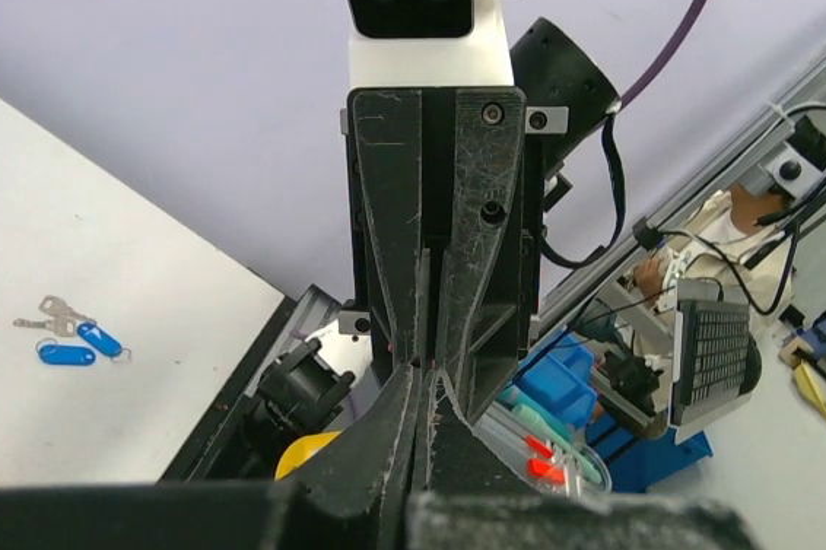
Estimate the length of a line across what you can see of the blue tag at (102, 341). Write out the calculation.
True span ~ 5.0 cm
Opposite edges: (80, 324), (119, 355)
Span in the image = sqrt((119 - 80)**2 + (355 - 324)**2) = 50 px
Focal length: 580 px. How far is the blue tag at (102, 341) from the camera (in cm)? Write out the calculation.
Distance = focal length * true span / span in the image = 580 * 5.0 / 50 = 58.0 cm
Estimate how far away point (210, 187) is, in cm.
81.1
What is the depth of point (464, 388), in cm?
17.4
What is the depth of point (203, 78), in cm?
73.4
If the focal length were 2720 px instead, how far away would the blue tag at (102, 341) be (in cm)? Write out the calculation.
Distance = focal length * true span / span in the image = 2720 * 5.0 / 50 = 272.0 cm
